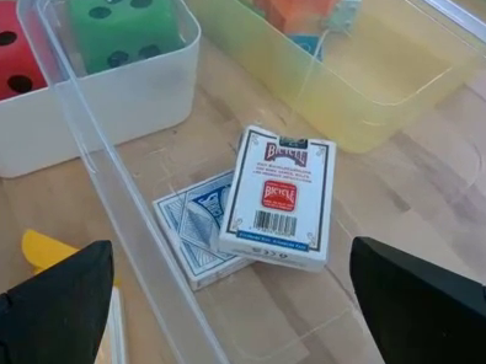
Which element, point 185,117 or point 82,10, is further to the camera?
point 185,117

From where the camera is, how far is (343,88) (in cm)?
30.0

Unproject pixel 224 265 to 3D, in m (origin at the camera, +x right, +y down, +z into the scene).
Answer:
(-0.013, 0.053, 0.257)

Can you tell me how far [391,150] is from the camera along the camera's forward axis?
1.131 feet

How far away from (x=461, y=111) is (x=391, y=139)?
3.01 inches

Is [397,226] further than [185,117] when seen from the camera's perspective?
No

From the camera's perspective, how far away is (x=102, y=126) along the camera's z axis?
0.30m

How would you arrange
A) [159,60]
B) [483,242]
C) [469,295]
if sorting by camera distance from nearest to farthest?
1. [469,295]
2. [159,60]
3. [483,242]

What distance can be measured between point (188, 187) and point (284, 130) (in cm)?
10.8

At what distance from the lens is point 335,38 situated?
16.71 inches

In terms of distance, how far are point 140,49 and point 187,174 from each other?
102mm

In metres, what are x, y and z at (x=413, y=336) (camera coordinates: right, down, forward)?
(0.035, 0.032, 0.084)

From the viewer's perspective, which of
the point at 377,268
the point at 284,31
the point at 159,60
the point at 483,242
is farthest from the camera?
the point at 284,31

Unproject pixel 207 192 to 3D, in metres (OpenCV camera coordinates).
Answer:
(-0.026, 0.008, 0.284)

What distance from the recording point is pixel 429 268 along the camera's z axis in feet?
0.29

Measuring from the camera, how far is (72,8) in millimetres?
291

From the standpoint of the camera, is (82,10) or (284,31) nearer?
(82,10)

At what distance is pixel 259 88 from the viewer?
37.9 centimetres

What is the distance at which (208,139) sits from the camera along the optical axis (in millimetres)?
338

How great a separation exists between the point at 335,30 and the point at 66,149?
0.947ft

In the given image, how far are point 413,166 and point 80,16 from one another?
283 mm

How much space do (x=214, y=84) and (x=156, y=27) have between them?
0.09m

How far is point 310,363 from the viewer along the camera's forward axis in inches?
9.57
